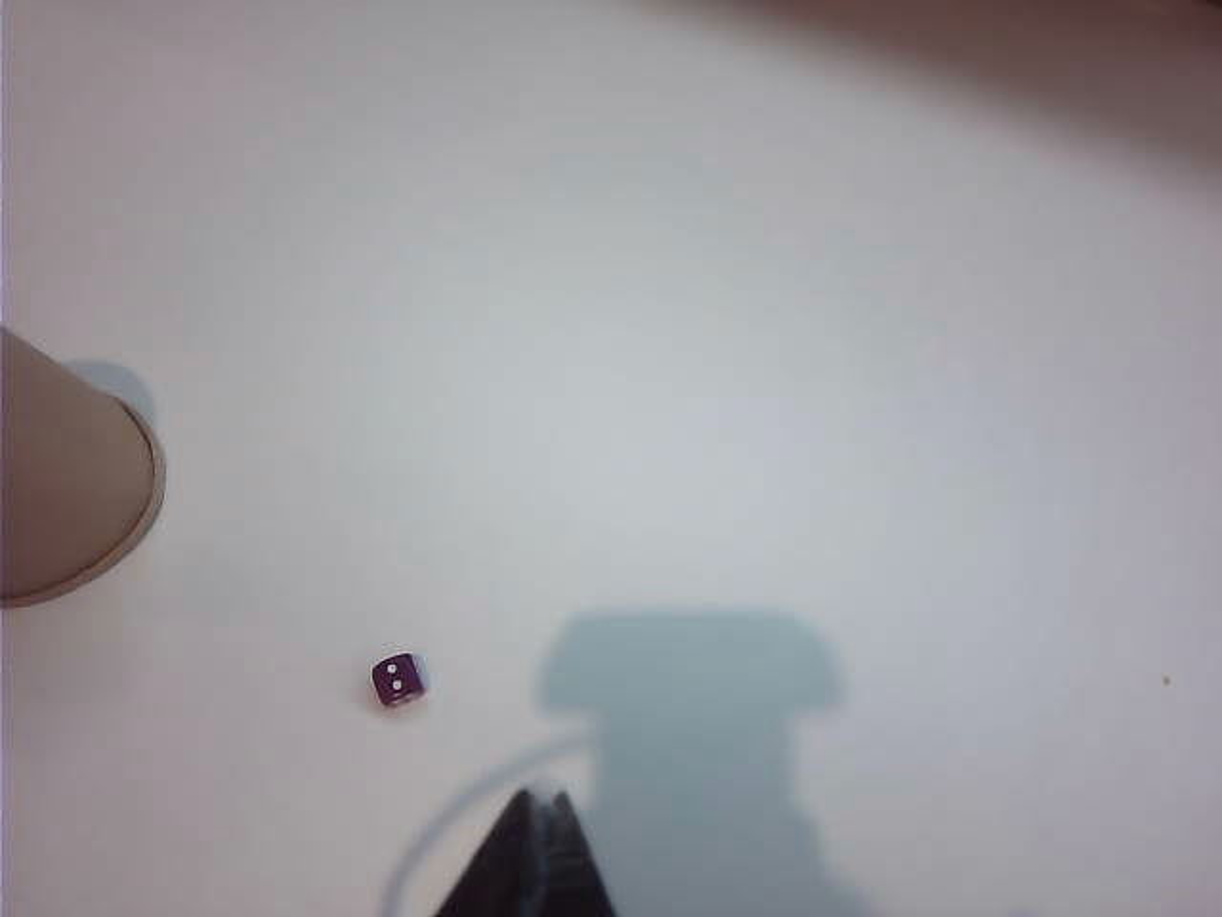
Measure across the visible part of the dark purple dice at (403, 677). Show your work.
Physical size ≈ 1.4 cm
Opposite edges: (375, 687), (424, 671)
Size in the image = √((424 - 375)² + (687 - 671)²) = 52 px
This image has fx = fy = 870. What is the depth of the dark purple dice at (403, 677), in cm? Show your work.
Depth = focal length × physical size / size in the image = 870 × 1.4 / 52 = 23.4 cm
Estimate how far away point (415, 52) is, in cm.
36.6
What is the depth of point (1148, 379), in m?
0.318
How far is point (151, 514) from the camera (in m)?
0.278
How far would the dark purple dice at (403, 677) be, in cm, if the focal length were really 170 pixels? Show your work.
Depth = focal length × physical size / size in the image = 170 × 1.4 / 52 = 4.6 cm
